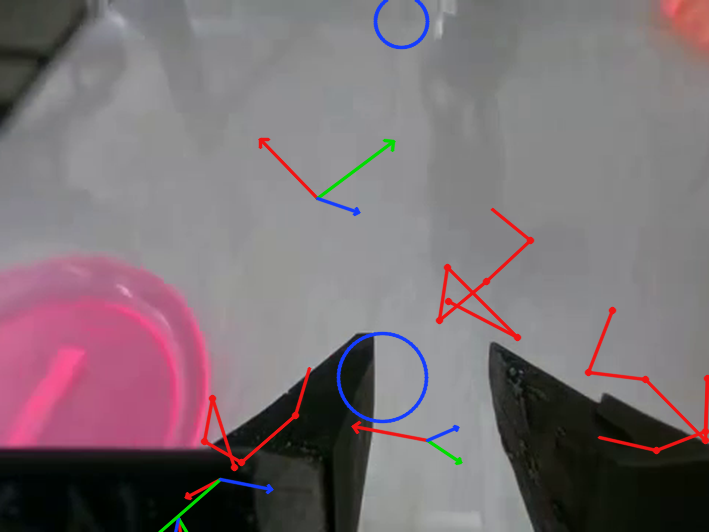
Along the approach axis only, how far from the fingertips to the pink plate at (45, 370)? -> Around 99 millimeters.
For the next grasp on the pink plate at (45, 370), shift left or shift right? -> Left.
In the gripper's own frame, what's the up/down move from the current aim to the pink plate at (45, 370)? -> 70 millimeters down.
